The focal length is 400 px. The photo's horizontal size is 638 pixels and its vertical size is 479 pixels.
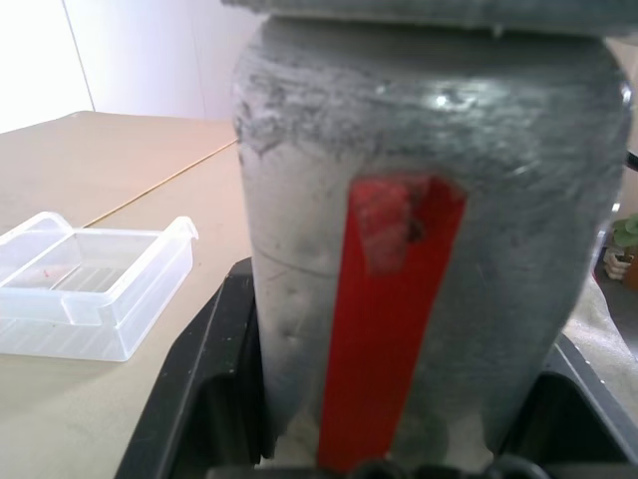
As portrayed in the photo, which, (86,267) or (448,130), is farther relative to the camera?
(86,267)

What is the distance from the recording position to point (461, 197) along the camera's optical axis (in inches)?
1.90

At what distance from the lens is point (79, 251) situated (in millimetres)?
262

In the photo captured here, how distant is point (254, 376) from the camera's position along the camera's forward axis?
0.202 feet

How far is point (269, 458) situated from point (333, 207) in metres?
0.046

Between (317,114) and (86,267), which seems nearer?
(317,114)

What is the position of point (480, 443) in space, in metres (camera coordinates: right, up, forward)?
(0.025, -0.033, 0.062)

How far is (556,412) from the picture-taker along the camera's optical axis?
0.197 feet

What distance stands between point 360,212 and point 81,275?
0.840 feet

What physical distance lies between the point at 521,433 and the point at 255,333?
0.046m

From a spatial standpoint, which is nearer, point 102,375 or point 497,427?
point 497,427

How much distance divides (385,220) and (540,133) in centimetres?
2.1

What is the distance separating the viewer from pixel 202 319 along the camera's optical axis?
0.212 feet

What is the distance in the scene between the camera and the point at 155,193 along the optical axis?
1.330 feet

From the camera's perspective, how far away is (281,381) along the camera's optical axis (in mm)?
58

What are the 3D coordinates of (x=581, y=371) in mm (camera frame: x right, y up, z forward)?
(41, -21, 61)

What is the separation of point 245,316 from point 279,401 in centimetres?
1.4

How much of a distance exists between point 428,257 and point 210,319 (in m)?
0.036

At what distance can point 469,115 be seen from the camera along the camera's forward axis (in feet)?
0.149

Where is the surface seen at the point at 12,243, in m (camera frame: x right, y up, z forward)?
(-0.182, -0.003, 0.226)

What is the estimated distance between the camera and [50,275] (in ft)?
0.808

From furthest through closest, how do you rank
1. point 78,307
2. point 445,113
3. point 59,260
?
point 59,260
point 78,307
point 445,113

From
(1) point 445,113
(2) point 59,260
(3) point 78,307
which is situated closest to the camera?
(1) point 445,113
